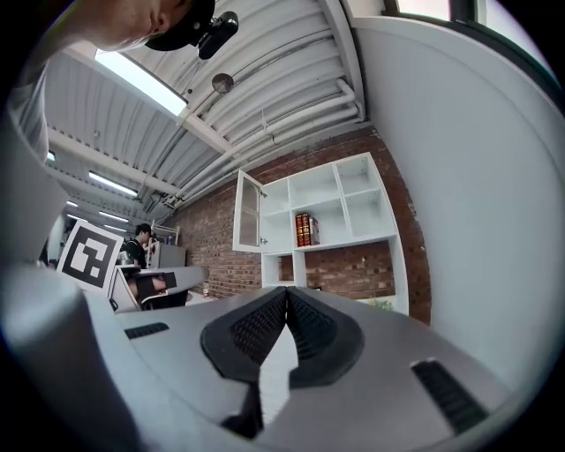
[INFO] the spot at pixel (327,290) depth: 1.03m
[INFO] 3D dist the spot at pixel (362,115) to the spot at pixel (166,206): 4.32m
[INFO] the spot at pixel (209,176)–the spot at pixel (228,279) distance: 1.68m
[INFO] the spot at pixel (379,212) ↔ the spot at pixel (327,290) distance: 0.77m
[INFO] farther of the spot at pixel (228,279) and the spot at pixel (362,115): The spot at pixel (228,279)
